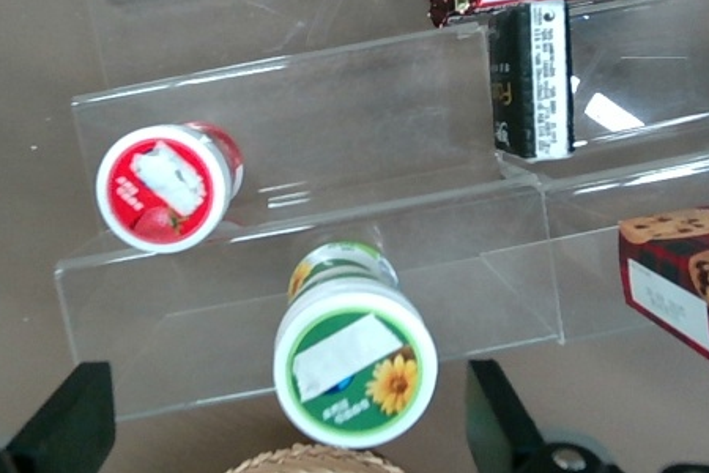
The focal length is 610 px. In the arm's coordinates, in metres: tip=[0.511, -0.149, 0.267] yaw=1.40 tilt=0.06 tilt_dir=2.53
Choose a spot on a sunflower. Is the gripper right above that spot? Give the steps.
Sunflower: at (391, 387)
Spot straight below the gripper: (298, 308)
Gap right in the image ≈ 0.030 m
Gap up in the image ≈ -0.026 m
Image right, in the arm's axes = (cos(yaw), sin(yaw)) = (cos(1.40), sin(1.40)) = (0.170, 0.985)
Image up, in the arm's axes = (-sin(yaw), cos(yaw)) = (-0.985, 0.170)
Move = gap right · image right + gap up · image up = 0.030 · (0.170, 0.985) + (-0.026) · (-0.985, 0.170) = (0.031, 0.025) m
New position = tip + move = (0.511, -0.149) + (0.031, 0.025) = (0.542, -0.124) m
Distance to move = √(0.031² + 0.025²) = 0.040 m
Lined up (within 0.02 m)? 0.040 ≥ 0.02, so no
